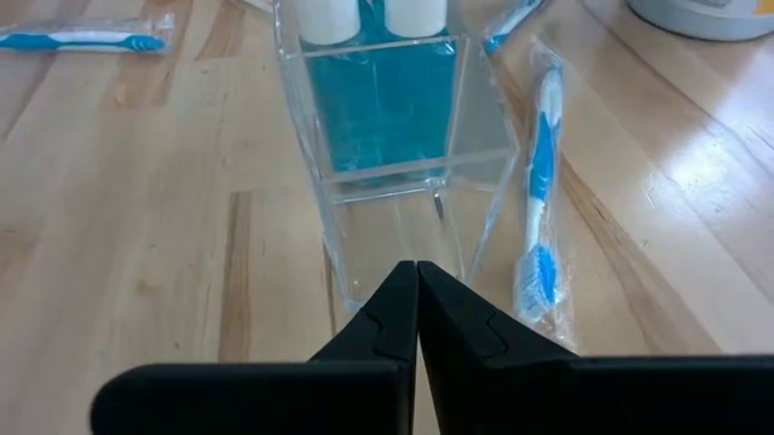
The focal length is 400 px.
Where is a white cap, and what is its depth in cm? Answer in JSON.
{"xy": [415, 18], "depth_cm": 13.9}
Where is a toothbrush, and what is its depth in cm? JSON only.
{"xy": [536, 282], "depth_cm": 14.8}
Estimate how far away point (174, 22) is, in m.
0.305
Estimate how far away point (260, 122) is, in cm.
23.1
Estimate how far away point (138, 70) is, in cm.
26.5
